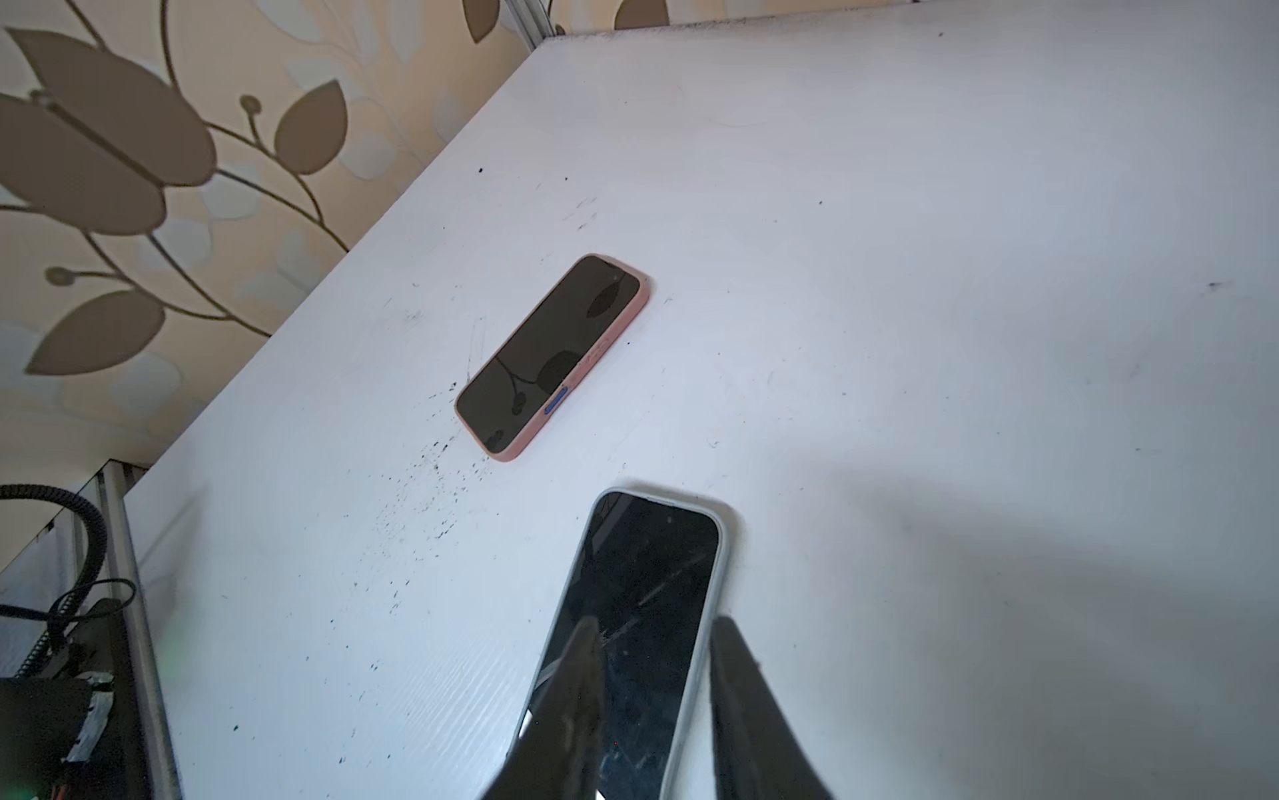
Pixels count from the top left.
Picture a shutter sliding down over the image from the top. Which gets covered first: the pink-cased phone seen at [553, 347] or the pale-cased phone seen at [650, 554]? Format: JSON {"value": "the pink-cased phone"}
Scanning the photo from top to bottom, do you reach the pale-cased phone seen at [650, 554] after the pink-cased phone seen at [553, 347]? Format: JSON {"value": "yes"}
